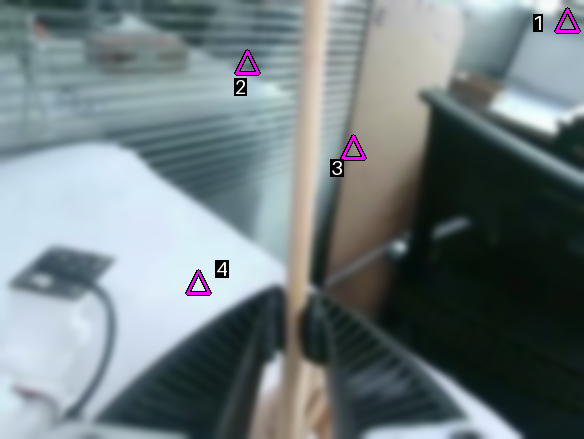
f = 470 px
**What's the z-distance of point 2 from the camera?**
907mm.

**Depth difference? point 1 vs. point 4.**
1235mm.

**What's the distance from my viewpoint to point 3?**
1144mm.

